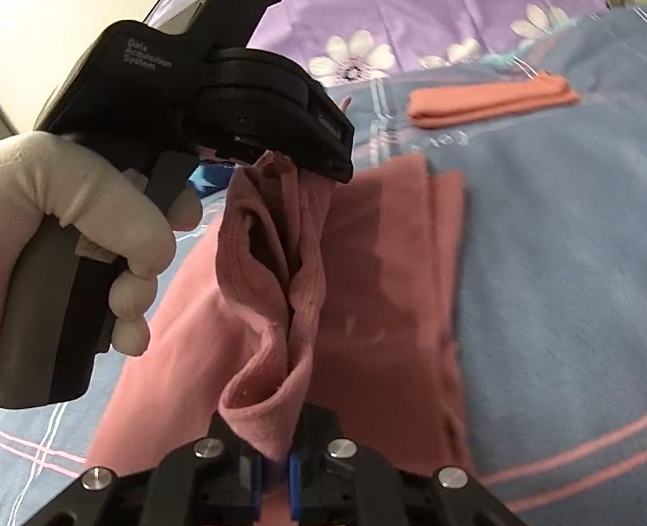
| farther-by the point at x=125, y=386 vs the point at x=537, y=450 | 10 centimetres |
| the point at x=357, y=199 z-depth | 28 centimetres |
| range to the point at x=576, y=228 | 17 centimetres |
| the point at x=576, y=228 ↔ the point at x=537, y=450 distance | 13 centimetres |
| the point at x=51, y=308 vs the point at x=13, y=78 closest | the point at x=51, y=308 |
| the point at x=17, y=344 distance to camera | 8 centimetres |
